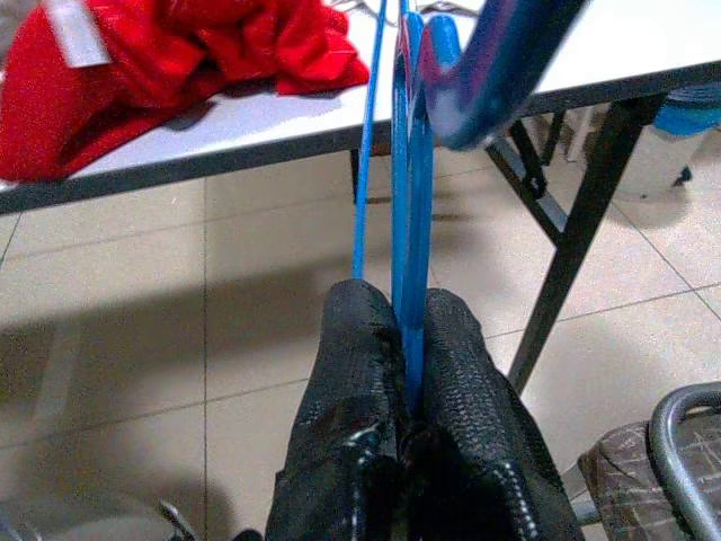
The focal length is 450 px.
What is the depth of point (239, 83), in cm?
32.8
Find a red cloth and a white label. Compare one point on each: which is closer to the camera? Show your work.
Red cloth: pixel (176, 51), depth ≈ 26.8 cm
White label: pixel (71, 19), depth ≈ 23.5 cm
Comparison: 23.5 < 26.8
Closer: white label
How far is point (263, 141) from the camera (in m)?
0.284
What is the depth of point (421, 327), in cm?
7.4
